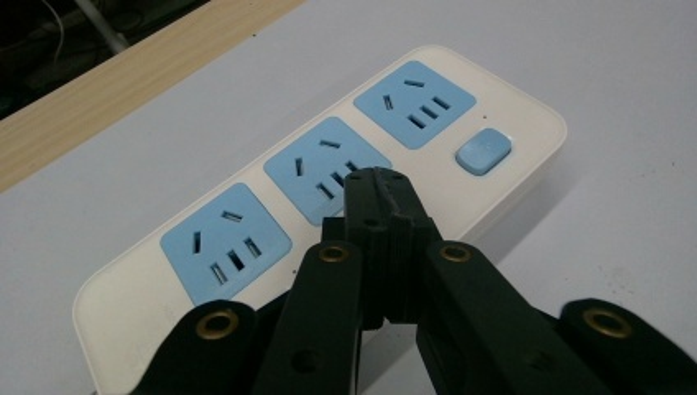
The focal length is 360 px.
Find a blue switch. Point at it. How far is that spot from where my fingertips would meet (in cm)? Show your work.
Where the fingertips would meet: pixel (380, 204), depth ≈ 11.2 cm
Blue switch: pixel (484, 152), depth ≈ 11.7 cm
Ahead = object depth - fingertip depth = 11.7 - 11.2 = 0.5 cm
Right of the fingertips ≈ 3.5 cm
Down from the fingertips ≈ -1.7 cm
Total distance = sqrt(ahead^2 + right^2 + down^2) = sqrt(0.5^2 + 3.5^2 + (-1.7)^2) = 3.9 cm
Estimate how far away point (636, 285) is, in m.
0.12
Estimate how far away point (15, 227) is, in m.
0.17
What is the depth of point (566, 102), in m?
0.16
